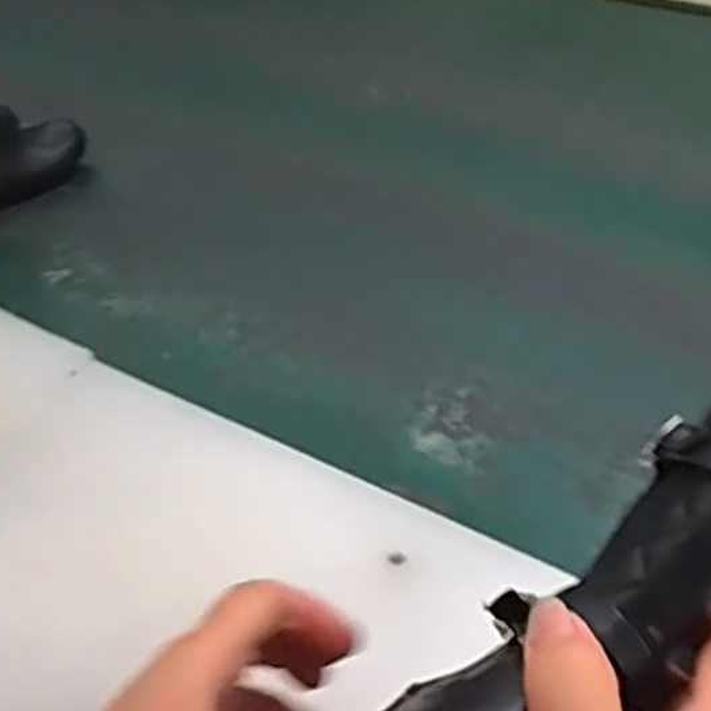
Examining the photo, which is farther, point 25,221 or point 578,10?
point 578,10

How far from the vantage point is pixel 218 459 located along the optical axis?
1.950 feet

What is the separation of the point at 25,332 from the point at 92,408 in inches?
4.21

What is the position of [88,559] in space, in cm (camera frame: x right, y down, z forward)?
(-15.9, 12.2, 54.0)

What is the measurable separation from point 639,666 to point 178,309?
56.0 centimetres

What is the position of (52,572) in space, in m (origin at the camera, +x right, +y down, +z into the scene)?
(-0.180, 0.128, 0.537)

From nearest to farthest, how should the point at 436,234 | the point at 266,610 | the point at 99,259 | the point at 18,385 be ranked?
the point at 266,610 < the point at 18,385 < the point at 99,259 < the point at 436,234

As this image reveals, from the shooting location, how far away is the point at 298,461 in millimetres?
584

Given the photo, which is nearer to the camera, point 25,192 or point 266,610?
point 266,610

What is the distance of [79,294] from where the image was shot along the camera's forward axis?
829 mm

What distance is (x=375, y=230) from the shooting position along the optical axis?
3.280ft

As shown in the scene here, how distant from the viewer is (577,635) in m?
0.27

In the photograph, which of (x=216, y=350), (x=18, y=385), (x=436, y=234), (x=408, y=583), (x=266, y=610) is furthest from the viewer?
(x=436, y=234)

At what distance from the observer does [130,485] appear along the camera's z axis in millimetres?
585

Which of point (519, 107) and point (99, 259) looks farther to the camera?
point (519, 107)

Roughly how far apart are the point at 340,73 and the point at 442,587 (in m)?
0.82

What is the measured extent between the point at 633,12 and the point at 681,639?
99.1cm

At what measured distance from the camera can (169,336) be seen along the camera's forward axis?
29.55 inches

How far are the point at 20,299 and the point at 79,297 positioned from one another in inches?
2.06

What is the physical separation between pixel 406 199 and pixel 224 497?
0.54 m

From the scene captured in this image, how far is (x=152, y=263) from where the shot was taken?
84.5 centimetres

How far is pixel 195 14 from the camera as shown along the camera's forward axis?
148.1cm

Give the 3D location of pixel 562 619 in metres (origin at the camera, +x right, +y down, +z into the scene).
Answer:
(0.062, 0.079, 0.278)
